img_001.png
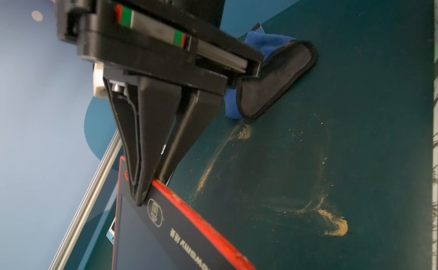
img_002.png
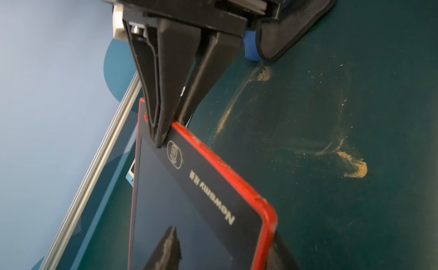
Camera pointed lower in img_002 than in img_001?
yes

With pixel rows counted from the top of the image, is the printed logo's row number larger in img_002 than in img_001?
no

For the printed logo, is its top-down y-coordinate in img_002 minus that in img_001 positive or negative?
negative

